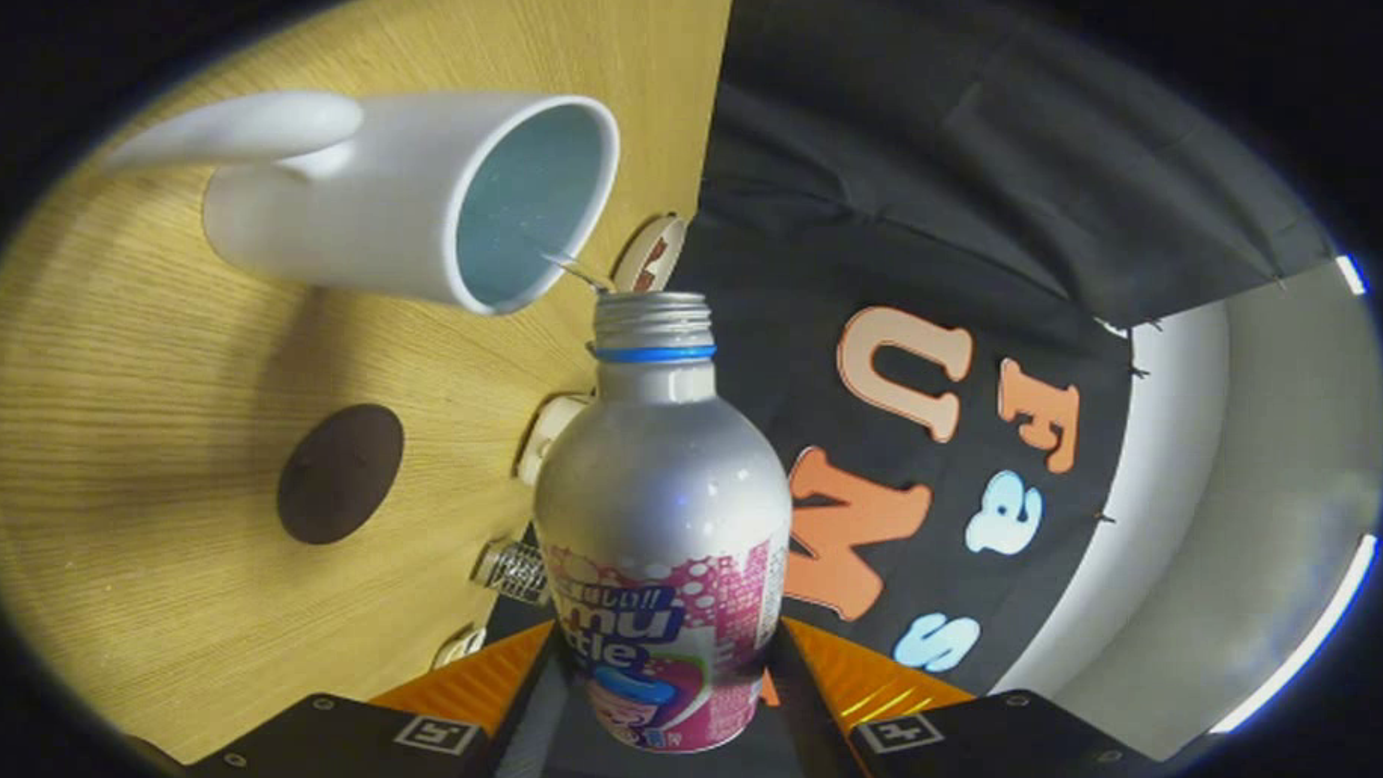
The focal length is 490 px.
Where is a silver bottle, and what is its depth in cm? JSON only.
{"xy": [660, 523], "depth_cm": 10.4}
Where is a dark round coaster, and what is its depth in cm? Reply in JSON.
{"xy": [340, 473], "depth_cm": 25.5}
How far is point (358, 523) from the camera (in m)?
0.295
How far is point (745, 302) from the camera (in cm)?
83.7
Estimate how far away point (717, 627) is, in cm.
11.5
